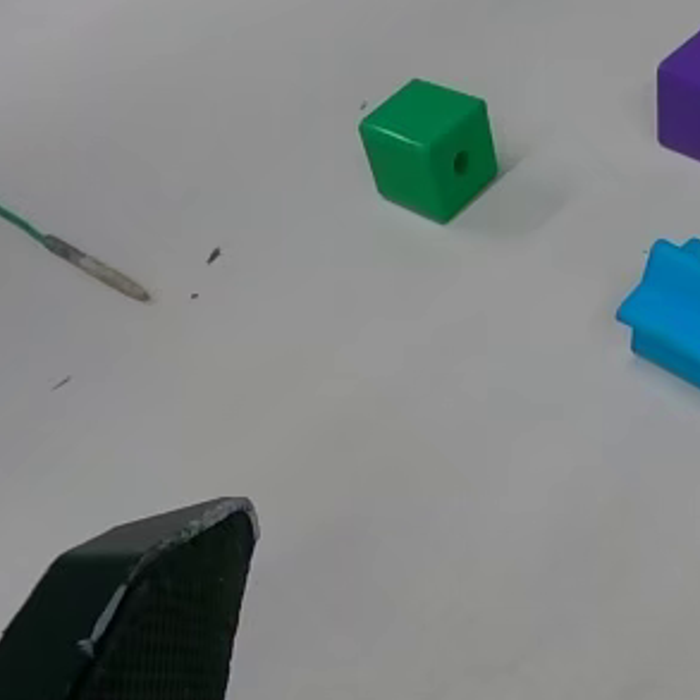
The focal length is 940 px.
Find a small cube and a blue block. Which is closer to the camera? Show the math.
Small cube: at (426, 137), depth ~ 28.0 cm
Blue block: at (696, 314), depth ~ 23.2 cm
Compare the depths: 23.2 < 28.0
Closer: blue block
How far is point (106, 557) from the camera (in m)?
0.07
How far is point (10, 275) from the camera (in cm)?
32.0
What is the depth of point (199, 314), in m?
0.29
